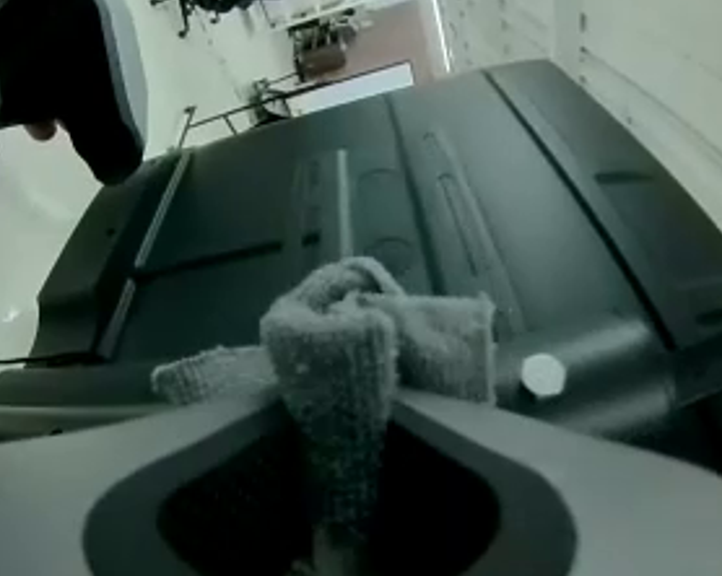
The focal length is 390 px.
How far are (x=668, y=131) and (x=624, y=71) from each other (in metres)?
0.492

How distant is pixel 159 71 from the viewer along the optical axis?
7.638ft

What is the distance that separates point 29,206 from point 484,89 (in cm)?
181.8

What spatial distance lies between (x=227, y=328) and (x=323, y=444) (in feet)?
0.856

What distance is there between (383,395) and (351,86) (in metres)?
2.709

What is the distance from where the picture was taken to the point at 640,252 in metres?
0.277

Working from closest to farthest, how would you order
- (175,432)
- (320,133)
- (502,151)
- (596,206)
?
(175,432) → (596,206) → (502,151) → (320,133)

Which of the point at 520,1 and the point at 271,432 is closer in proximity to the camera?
the point at 271,432

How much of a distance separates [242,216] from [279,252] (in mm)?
84

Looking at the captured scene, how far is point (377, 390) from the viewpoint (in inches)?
3.65

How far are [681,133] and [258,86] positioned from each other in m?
3.944

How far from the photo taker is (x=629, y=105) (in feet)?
6.372

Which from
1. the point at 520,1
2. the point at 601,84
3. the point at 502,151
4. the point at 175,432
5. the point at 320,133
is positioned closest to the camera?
the point at 175,432

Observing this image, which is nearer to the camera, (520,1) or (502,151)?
(502,151)

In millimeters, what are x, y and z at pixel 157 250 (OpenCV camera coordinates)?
(-237, -36, 426)

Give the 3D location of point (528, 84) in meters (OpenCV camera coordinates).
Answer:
(0.229, -0.261, 0.452)

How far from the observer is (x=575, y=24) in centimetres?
207.5

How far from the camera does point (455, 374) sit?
113 millimetres

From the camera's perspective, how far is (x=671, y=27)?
1.322 metres

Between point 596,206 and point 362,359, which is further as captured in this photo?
point 596,206

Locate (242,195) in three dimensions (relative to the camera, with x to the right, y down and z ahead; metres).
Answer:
(-0.142, -0.107, 0.448)

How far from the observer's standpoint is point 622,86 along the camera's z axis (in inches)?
76.43

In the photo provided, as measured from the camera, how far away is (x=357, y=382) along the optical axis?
90mm
